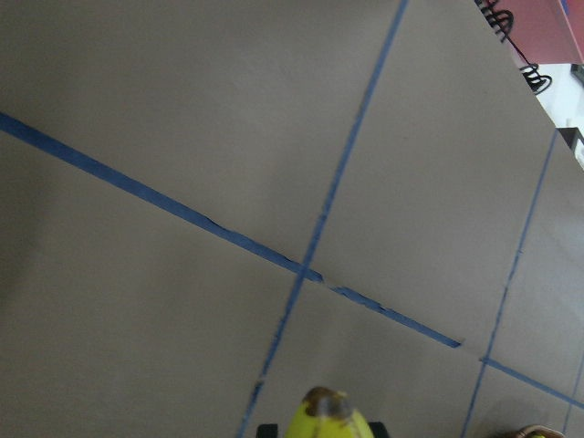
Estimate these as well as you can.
Operator: Say the depth of the surface at 210,409. Give it in centimeters.
Robot: 36.4 cm
Operator: State how much farther from the camera the surface at 476,138 is than the surface at 182,61. Give it in centimeters.
Robot: 24.7 cm
Operator: How far do you reckon the surface at 248,247 is from the surface at 165,203 (centimeters)?
Robot: 8.4 cm
Operator: Which has the lower depth value, the surface at 367,303 or the surface at 248,247?
Robot: The surface at 248,247
